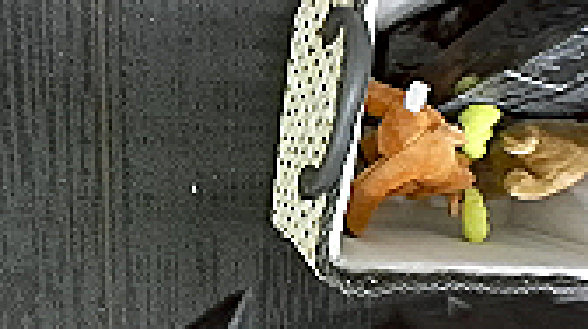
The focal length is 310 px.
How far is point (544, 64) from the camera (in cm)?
26.7
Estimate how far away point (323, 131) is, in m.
0.264
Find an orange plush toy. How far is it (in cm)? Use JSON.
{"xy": [418, 169], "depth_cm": 30.6}
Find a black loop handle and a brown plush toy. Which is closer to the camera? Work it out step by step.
Black loop handle: pixel (316, 180), depth: about 23.2 cm
Brown plush toy: pixel (540, 148), depth: about 33.6 cm
Compare the depths: 23.2 < 33.6
Answer: black loop handle
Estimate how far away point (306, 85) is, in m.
0.316
